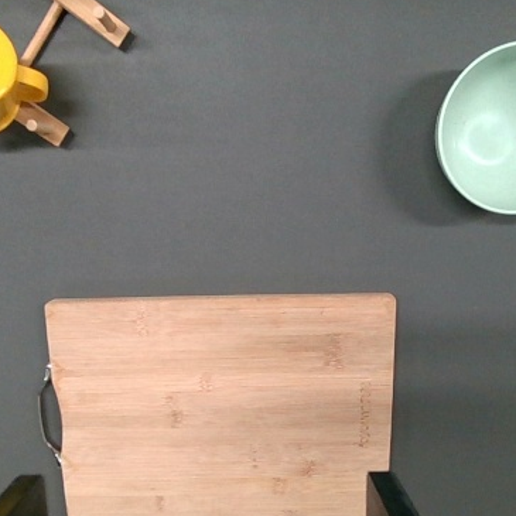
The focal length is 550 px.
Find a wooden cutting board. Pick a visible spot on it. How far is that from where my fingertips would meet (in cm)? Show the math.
Where the fingertips would meet: at (208, 508), depth ≈ 16.4 cm
Wooden cutting board: at (231, 409), depth ≈ 53.7 cm
Forward = object depth − fingertip depth = 53.7 − 16.4 = 37.3 cm
Right of the fingertips ≈ -0.1 cm
Down from the fingertips ≈ 4.3 cm
Straight-line distance = √(forward² + right² + down²) = √(37.3² + (-0.1)² + 4.3²) = 37.5 cm
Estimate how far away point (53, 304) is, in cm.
51.8
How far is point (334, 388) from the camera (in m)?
0.530
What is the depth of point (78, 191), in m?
0.504
